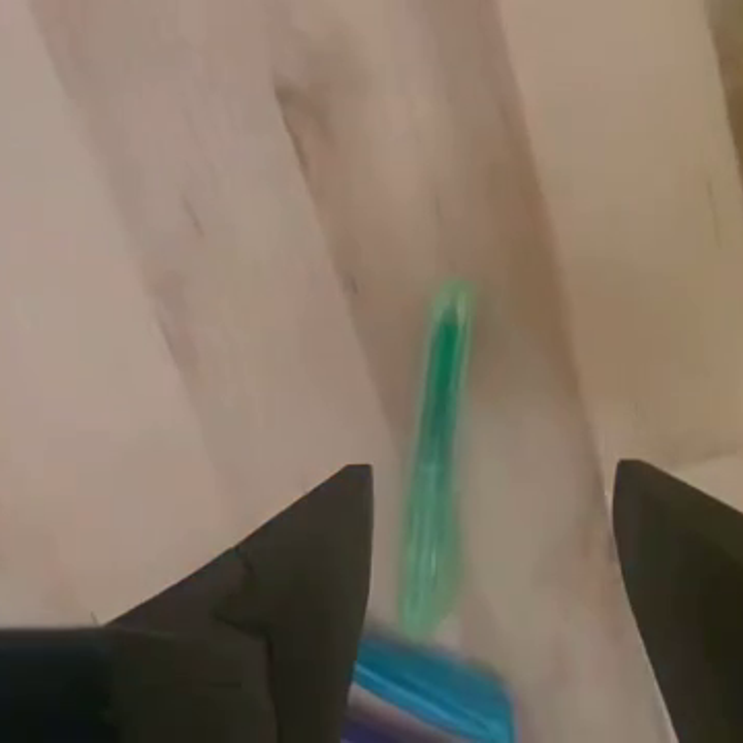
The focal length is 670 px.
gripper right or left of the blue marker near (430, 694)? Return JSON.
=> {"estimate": "right"}
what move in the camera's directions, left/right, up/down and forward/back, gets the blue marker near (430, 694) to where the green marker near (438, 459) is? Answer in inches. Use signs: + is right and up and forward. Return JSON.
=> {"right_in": 0.1, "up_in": 2.6, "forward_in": -0.6}
